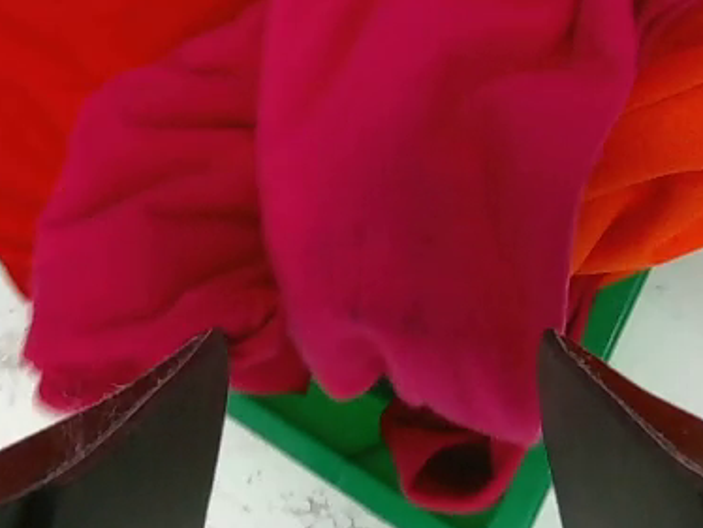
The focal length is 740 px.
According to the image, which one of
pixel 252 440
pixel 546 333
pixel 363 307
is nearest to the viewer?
pixel 546 333

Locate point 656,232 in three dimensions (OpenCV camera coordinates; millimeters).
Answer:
(77, -8, 181)

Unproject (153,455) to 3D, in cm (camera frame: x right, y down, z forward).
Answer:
(-2.8, 2.7, 10.5)

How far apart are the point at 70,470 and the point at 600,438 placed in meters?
0.072

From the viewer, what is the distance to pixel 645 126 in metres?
0.171

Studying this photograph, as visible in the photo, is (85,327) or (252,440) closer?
(85,327)

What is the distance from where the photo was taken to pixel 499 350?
0.160 metres

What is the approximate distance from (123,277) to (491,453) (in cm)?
12.0

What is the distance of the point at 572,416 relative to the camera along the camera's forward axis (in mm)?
123

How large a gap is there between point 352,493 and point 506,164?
13.9 cm

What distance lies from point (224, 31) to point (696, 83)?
0.424ft

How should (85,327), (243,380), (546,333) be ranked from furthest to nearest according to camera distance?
(243,380)
(85,327)
(546,333)

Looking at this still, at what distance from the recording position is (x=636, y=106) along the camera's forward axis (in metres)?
0.171

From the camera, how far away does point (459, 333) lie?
0.162 metres

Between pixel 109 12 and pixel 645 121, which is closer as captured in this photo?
pixel 645 121

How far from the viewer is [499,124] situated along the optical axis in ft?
0.512

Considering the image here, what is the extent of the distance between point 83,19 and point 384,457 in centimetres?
18.0

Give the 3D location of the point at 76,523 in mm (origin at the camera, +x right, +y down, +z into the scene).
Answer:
(-30, 28, 81)

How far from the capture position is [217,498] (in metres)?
0.345

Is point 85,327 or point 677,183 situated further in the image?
point 85,327

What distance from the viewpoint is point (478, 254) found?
6.29 inches

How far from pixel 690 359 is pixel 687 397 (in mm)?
14

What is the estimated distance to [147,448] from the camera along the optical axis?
0.336 feet
